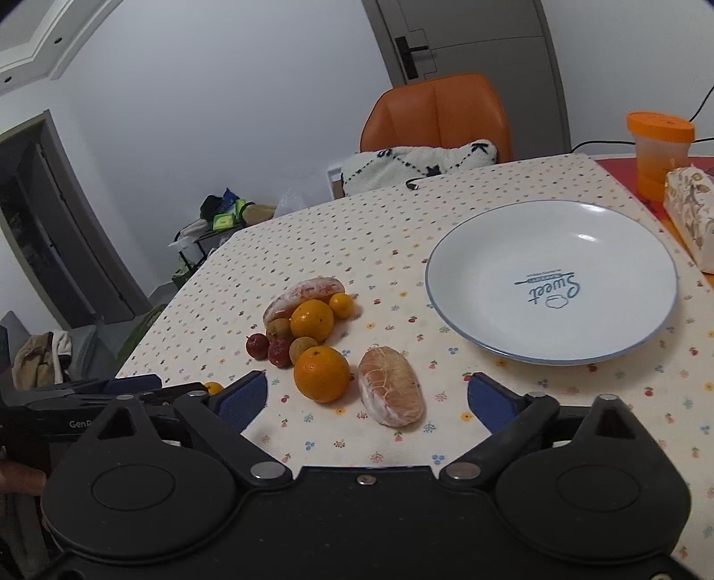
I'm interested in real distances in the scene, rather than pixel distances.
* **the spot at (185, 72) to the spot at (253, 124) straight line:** 59.9 cm.
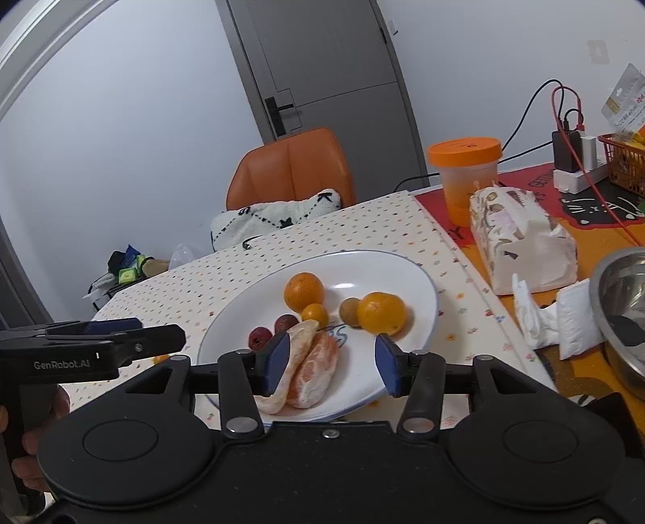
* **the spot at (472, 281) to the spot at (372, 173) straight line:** 159.3 cm.
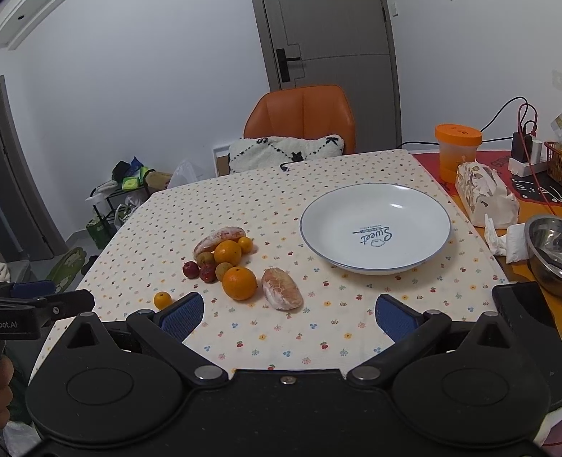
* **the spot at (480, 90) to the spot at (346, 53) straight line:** 101.7 cm.
